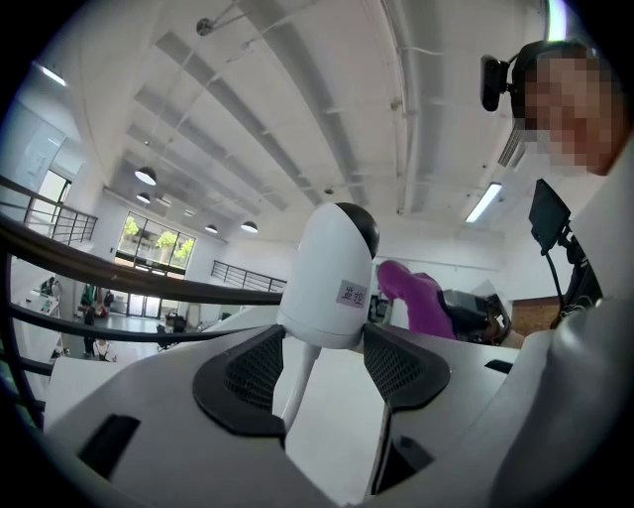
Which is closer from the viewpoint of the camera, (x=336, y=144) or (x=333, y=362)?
(x=333, y=362)

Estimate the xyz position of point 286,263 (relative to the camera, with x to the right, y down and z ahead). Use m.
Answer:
(-1.379, 0.380, 5.527)

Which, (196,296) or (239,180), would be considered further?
(239,180)

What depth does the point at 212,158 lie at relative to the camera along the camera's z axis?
320.4 centimetres

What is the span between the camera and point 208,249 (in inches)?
262.61

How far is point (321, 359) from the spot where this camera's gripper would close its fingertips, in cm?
82.6

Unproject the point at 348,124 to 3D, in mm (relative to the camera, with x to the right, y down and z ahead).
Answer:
(435, -2288, 2173)

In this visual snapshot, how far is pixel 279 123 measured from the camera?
2.443 metres

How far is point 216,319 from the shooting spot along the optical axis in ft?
22.599

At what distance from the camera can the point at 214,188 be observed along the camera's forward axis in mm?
4454

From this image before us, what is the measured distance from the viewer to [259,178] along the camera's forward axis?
4363mm

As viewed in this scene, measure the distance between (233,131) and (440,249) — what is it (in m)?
5.954

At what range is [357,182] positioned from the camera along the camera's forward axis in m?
3.696

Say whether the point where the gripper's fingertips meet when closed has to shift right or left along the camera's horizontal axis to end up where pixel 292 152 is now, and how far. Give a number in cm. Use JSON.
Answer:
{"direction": "left", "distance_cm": 76.2}

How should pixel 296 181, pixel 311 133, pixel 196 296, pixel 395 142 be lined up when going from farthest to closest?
pixel 296 181 > pixel 311 133 > pixel 395 142 > pixel 196 296

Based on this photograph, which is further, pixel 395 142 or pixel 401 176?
pixel 401 176

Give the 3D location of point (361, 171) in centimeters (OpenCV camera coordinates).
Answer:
(89.1, -195.8, 327.0)

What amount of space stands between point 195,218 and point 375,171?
7357 mm

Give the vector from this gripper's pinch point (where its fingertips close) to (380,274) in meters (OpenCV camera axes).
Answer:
(0.066, -0.026, 0.076)

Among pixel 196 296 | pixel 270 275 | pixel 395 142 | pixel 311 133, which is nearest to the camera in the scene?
pixel 196 296

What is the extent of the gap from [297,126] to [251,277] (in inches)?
222.86

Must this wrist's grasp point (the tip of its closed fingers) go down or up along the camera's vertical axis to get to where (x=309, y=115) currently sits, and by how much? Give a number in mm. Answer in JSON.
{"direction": "up", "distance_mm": 2337}

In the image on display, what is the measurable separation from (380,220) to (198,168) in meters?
6.183

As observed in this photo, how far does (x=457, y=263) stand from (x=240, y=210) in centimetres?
818.6

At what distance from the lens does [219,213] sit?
248.76 inches

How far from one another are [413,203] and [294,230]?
13.535ft

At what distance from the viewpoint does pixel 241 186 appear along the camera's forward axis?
4.586 meters
